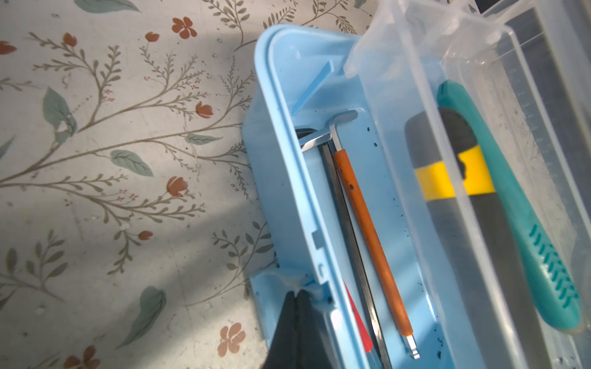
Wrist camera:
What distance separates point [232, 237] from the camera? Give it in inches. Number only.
5.5
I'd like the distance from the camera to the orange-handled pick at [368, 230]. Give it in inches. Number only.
6.5
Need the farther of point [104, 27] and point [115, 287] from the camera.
point [104, 27]
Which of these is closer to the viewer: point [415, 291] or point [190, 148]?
point [190, 148]
